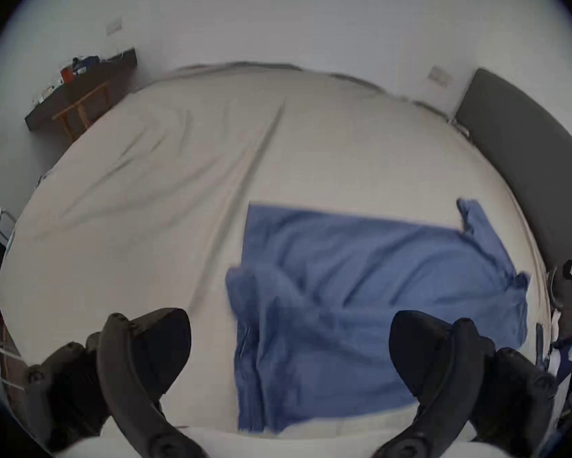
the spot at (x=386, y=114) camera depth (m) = 0.623
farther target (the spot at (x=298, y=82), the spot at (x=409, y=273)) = spot at (x=298, y=82)
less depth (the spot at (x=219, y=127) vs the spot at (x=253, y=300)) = spot at (x=253, y=300)
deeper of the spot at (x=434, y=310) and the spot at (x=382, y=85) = spot at (x=382, y=85)
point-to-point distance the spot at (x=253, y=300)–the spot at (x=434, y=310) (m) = 0.273
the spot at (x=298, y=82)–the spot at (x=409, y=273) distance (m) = 0.845
